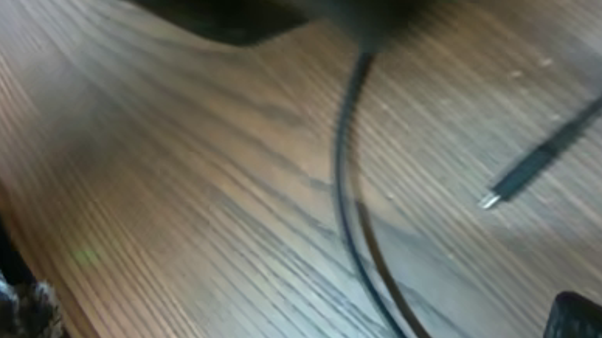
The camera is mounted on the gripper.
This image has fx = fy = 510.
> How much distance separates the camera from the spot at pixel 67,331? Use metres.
0.315 metres
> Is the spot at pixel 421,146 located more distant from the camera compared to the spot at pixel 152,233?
nope
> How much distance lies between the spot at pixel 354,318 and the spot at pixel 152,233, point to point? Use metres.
0.121 metres
